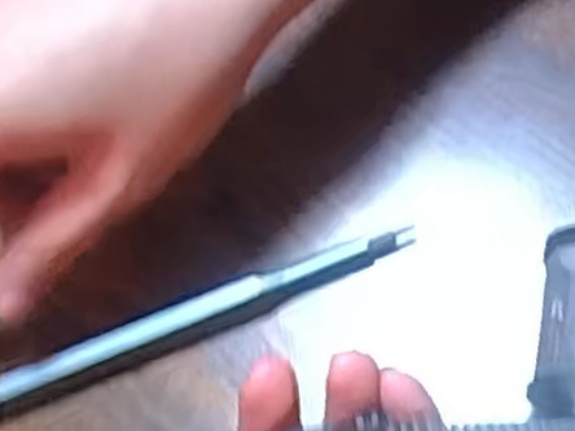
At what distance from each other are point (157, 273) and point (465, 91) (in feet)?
0.372

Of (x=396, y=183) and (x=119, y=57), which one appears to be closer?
(x=119, y=57)

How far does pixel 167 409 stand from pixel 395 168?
10.0cm

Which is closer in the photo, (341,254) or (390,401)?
(390,401)

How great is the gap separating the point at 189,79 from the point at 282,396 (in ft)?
0.271

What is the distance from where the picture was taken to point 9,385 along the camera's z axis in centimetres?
29.2

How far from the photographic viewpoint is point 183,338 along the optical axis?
29.5cm

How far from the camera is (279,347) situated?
0.295m

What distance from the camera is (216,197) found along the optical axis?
318 millimetres

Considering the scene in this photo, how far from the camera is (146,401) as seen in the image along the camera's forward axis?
294 millimetres

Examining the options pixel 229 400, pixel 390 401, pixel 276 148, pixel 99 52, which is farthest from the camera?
pixel 276 148

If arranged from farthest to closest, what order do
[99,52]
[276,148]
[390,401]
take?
[276,148] > [99,52] > [390,401]

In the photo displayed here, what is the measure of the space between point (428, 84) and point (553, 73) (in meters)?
0.042

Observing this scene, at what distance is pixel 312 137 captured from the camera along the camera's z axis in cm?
32.3

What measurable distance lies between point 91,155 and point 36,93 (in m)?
0.024

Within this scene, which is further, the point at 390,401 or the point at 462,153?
the point at 462,153

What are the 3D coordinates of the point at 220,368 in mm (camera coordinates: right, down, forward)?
(-19, 44, 294)

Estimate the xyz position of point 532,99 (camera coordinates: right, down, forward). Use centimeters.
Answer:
(7.9, -3.8, 30.9)

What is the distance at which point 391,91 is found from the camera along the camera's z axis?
32.6 cm

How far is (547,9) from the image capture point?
12.75 inches

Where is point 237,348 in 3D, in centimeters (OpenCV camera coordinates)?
(-1.4, 3.9, 29.5)

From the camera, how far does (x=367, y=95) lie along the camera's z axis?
0.328 m
